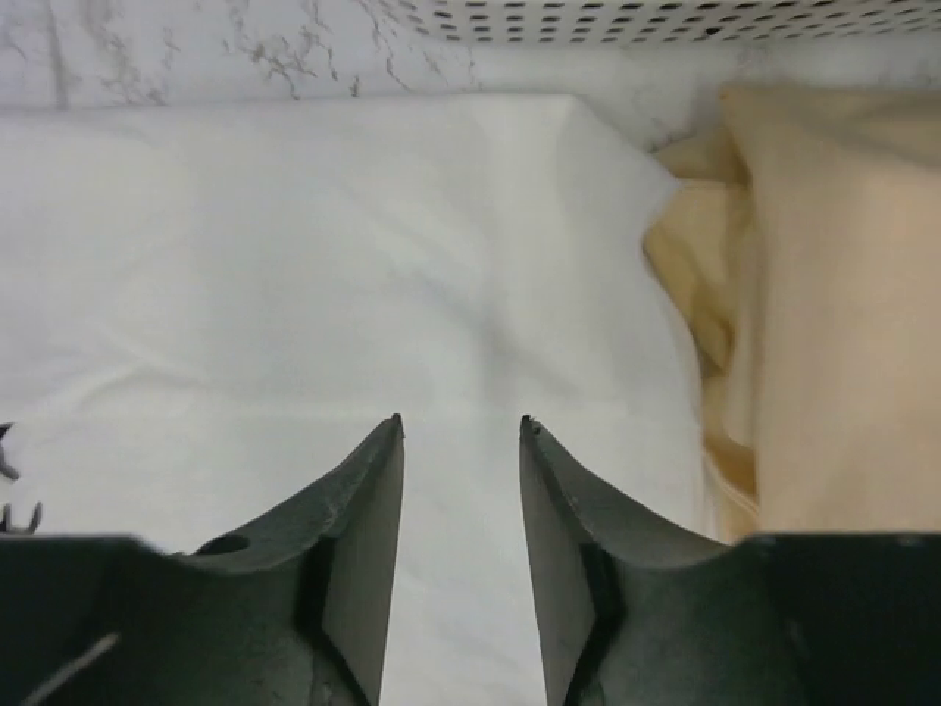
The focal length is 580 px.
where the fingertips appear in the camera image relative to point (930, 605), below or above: above
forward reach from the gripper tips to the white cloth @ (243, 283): 9 centimetres
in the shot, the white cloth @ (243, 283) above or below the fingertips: above
